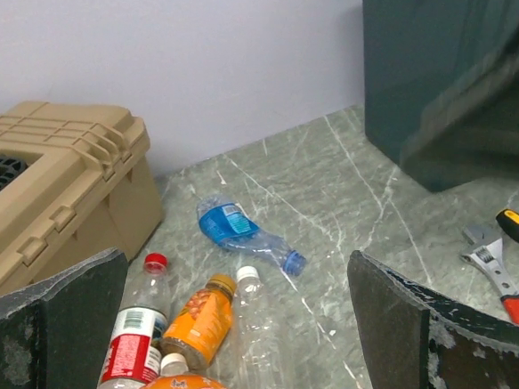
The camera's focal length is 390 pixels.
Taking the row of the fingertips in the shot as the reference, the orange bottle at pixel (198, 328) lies below it.
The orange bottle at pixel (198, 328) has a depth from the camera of 44.0 cm.
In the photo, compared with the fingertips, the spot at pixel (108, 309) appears lower.
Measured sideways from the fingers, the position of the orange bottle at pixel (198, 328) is 5.6 cm left.
